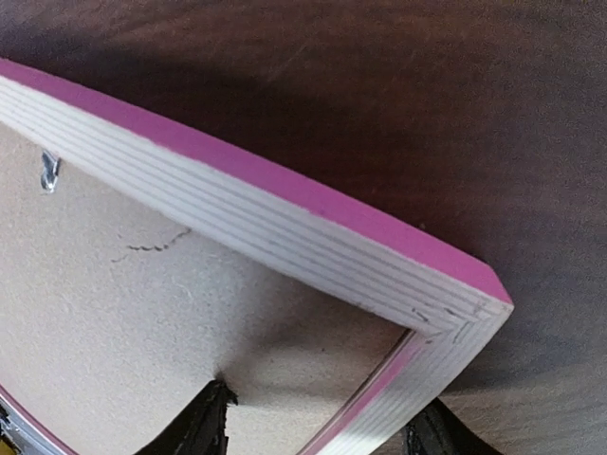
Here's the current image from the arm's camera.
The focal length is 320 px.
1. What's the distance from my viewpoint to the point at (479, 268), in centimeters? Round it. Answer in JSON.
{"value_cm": 7}
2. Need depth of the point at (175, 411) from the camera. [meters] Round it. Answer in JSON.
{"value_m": 0.11}
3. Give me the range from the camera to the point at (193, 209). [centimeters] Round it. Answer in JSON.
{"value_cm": 6}
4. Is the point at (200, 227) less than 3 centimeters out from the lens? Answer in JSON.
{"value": false}
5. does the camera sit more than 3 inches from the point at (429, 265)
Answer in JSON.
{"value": false}
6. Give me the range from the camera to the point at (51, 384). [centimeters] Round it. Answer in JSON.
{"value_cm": 13}
